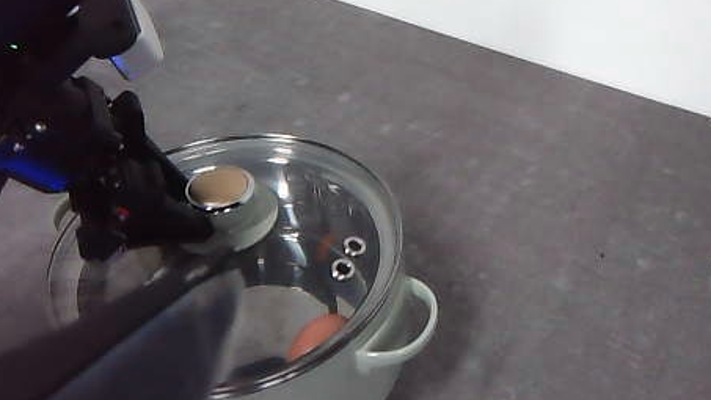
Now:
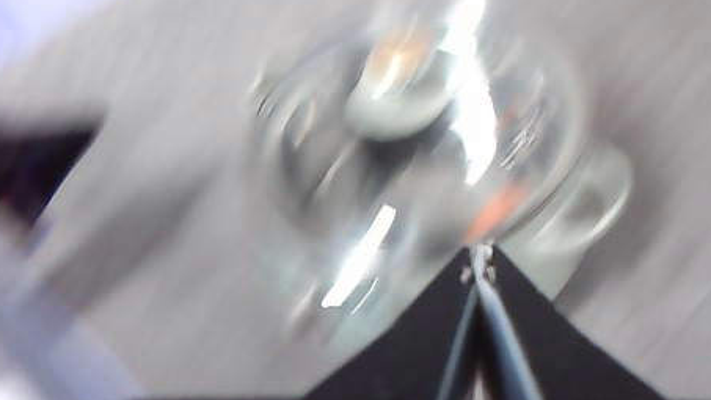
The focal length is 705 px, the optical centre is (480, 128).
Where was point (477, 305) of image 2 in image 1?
on the gripper
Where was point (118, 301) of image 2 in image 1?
out of view
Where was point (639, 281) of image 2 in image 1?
[451, 392]
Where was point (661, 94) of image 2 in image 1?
[470, 211]
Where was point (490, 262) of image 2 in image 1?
on the gripper
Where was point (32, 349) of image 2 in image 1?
out of view
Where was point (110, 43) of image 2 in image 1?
out of view
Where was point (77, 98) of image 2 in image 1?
out of view
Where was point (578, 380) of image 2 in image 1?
on the gripper
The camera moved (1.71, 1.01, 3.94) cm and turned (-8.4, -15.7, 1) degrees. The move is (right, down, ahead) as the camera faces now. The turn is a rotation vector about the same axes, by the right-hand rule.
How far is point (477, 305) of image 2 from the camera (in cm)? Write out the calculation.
Match in image 1: it moves with the camera, so can't triangulate
Estimated depth ≈ 10.9 cm
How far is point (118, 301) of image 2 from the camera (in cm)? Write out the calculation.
Match in image 1: out of view, so can't triangulate
Estimated depth ≈ 57.9 cm
